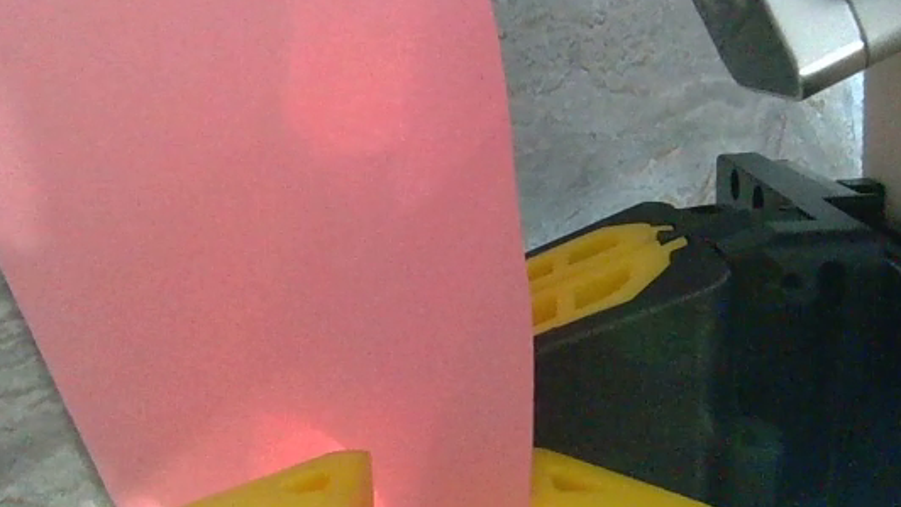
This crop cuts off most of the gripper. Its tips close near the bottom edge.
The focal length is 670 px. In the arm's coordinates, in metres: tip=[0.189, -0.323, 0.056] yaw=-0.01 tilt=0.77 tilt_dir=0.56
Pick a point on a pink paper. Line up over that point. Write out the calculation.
Pink paper: pixel (200, 53)
Going straight down, the gripper lands at: (296, 410)
Offset right in the image ≈ -0.028 m
Offset up in the image ≈ 0.059 m
Image right, in the arm's axes = (cos(yaw), sin(yaw)) = (cos(-0.01), sin(-0.01)) = (1.000, -0.010)
Image up, in the arm's axes = (-sin(yaw), cos(yaw)) = (0.010, 1.000)
Move = offset right × image right + offset up × image up = -0.028 × (1.000, -0.010) + 0.059 × (0.010, 1.000) = (-0.027, 0.059) m
Goal = tip + move = (0.189, -0.323) + (-0.027, 0.059) = (0.162, -0.264) m
Length of the move = √((-0.027)² + 0.059²) = 0.065 m
Lined up before moving (within 0.02 m)? 0.065 ≥ 0.02, so no
